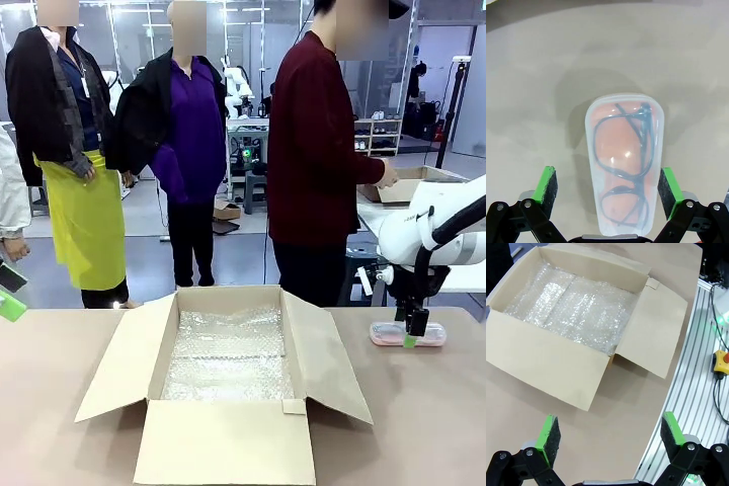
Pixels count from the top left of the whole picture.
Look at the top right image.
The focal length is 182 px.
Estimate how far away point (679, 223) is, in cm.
7.7
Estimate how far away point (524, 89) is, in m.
0.143
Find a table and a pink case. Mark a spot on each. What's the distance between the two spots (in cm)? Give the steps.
Table: pixel (516, 101), depth: about 14.7 cm
Pink case: pixel (625, 152), depth: about 16.5 cm
Gap in the image plane: about 10.7 cm
Depth gap = 16.5 - 14.7 = 1.8 cm
Straight-line distance = sqrt(gap in the image plane^2 + depth gap^2) = sqrt(10.7^2 + 1.8^2) = 10.9 cm
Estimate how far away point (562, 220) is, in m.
0.207
